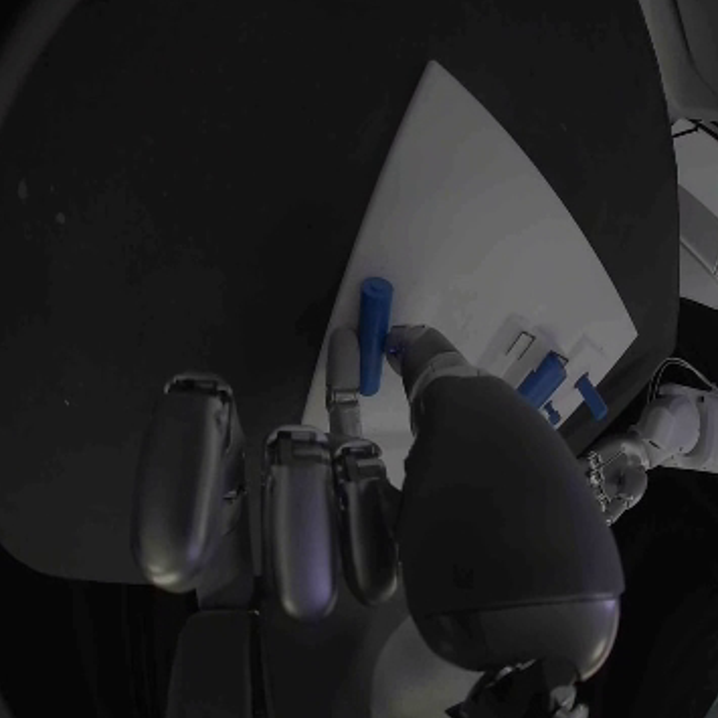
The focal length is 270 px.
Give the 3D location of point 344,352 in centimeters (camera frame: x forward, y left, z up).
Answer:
(13.5, 0.7, 0.2)

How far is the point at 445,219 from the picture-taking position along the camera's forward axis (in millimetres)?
117

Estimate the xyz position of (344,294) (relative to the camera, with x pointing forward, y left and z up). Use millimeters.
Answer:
(129, 7, 24)

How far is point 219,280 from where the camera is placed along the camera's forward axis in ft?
0.370

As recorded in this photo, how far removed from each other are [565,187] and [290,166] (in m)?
0.144

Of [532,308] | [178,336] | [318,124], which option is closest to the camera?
[318,124]

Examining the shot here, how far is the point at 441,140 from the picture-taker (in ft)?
0.313

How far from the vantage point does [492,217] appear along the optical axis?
121mm

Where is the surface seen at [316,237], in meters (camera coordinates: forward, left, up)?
(0.114, 0.019, 0.041)

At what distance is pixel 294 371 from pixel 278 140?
0.315ft

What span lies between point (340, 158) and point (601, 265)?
209mm

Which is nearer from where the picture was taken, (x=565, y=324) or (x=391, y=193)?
(x=391, y=193)

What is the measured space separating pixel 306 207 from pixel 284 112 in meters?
0.031

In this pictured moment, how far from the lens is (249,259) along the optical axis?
11.2cm

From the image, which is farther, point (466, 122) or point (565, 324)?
point (565, 324)

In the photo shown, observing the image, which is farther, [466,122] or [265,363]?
[265,363]

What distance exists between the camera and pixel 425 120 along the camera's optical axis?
0.090m

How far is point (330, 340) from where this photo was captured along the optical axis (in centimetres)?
14.0

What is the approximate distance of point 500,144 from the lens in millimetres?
99

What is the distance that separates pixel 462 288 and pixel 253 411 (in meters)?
0.135

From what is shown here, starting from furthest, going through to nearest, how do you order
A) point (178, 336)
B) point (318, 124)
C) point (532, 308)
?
point (532, 308) → point (178, 336) → point (318, 124)

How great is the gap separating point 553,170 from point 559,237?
40 mm

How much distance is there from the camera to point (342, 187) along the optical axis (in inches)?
4.07
